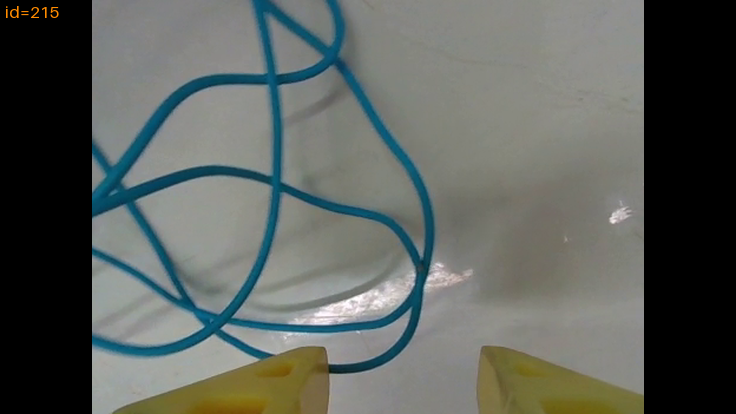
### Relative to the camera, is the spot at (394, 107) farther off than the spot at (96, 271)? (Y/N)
N

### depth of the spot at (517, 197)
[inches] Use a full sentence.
Measured from the camera, the spot at (517, 197) is 3.7 in away.

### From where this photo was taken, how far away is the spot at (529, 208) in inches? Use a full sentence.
In this image, the depth of the spot at (529, 208) is roughly 3.8 in.

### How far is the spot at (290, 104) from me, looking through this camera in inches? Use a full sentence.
The distance from the camera to the spot at (290, 104) comes out to 3.8 in.

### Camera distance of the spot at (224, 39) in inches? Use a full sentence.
The spot at (224, 39) is at a depth of 3.7 in.

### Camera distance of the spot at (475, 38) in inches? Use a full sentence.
Measured from the camera, the spot at (475, 38) is 3.3 in away.

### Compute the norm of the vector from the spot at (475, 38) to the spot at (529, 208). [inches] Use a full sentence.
The estimated distance from the spot at (529, 208) to the spot at (475, 38) is 1.4 in.

